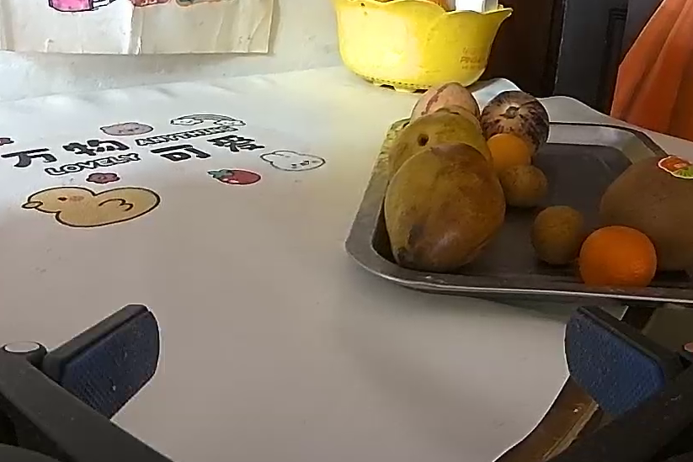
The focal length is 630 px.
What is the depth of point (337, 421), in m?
0.171
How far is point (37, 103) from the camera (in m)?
0.483
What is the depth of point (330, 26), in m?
0.775
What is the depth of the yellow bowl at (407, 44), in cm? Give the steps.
Real size: about 16.6 cm
Opposite edges: (338, 36), (489, 53)
Size in the image = sqrt((489 - 338)^2 + (53 - 36)^2) = 152 px
Depth = focal length * real size / size in the image = 630 * 16.6 / 152 = 68.8 cm
